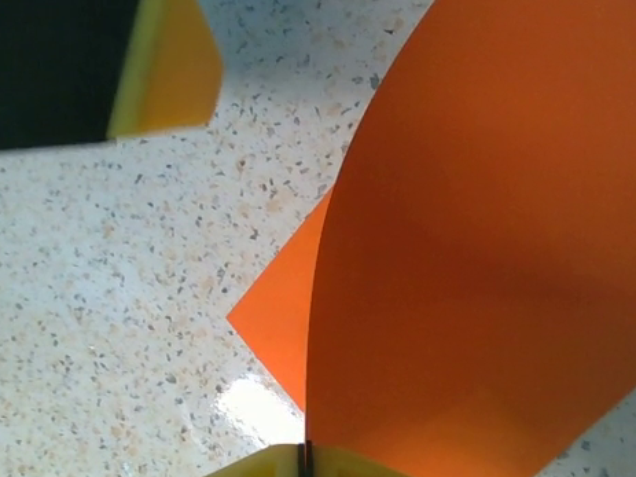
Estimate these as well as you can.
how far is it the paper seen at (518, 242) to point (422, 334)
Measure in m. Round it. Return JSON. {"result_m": 0.03}
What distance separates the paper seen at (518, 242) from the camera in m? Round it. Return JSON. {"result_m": 0.14}
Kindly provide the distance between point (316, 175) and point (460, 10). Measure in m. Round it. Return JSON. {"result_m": 0.06}
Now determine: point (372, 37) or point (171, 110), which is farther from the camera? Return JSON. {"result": "point (372, 37)"}
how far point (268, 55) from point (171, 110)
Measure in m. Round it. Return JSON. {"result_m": 0.09}
